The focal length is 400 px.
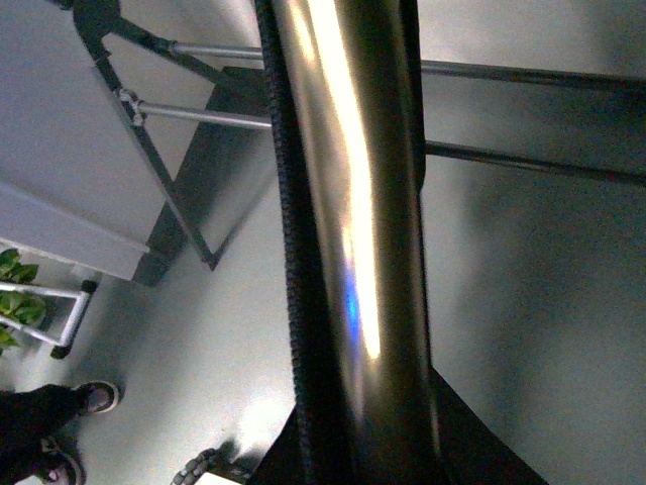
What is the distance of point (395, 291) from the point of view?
0.221 feet

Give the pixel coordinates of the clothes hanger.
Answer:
(354, 253)

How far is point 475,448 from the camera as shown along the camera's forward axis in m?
0.064

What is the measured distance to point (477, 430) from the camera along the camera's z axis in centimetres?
6.8

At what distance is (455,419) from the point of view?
69mm

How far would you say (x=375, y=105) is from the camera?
6.3cm

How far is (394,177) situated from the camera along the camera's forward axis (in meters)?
0.065

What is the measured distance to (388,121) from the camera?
2.51 inches

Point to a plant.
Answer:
[20, 297]
